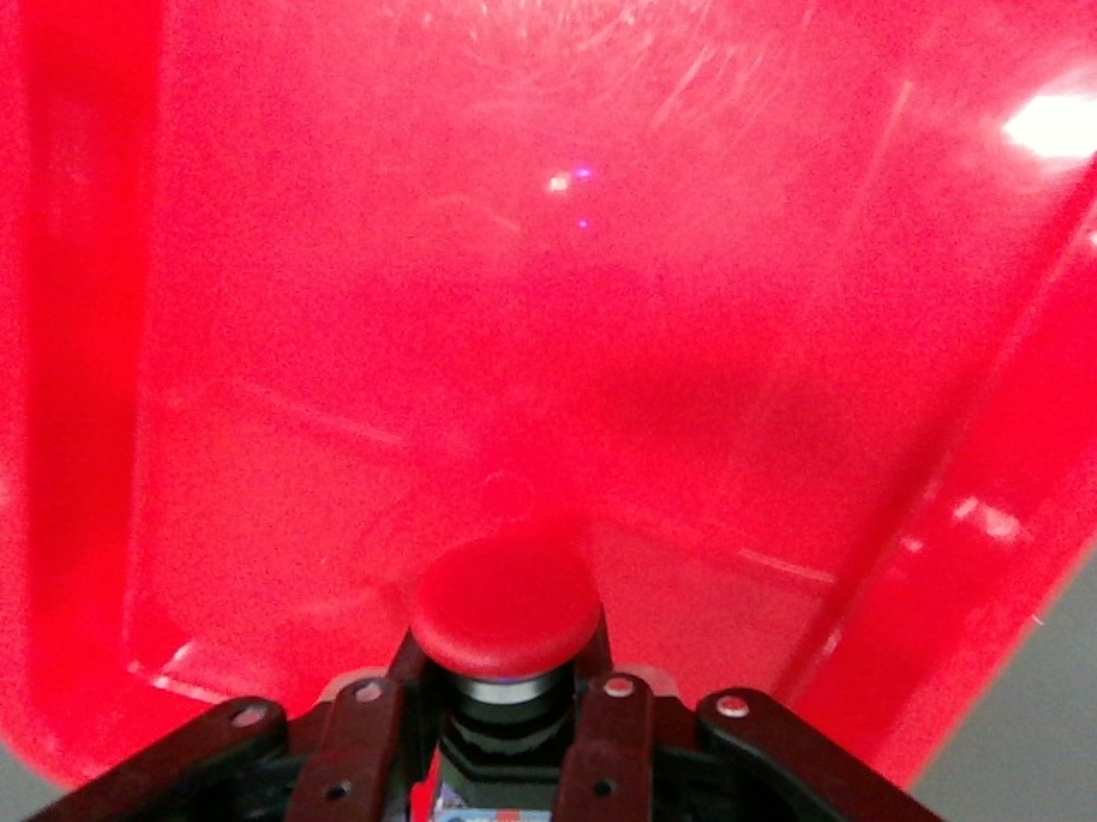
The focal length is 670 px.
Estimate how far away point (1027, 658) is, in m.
0.204
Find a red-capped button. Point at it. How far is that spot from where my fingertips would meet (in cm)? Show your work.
Where the fingertips would meet: at (512, 669), depth ≈ 16.4 cm
Red-capped button: at (504, 608), depth ≈ 12.7 cm
Ahead = object depth - fingertip depth = 12.7 - 16.4 = -3.7 cm
Right of the fingertips ≈ 0.1 cm
Down from the fingertips ≈ -2.6 cm
Straight-line distance = √(ahead² + right² + down²) = √((-3.7)² + 0.1² + (-2.6)²) = 4.5 cm
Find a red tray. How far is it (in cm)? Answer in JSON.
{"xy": [707, 291], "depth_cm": 16.7}
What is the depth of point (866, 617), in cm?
19.6
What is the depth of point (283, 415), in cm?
18.8
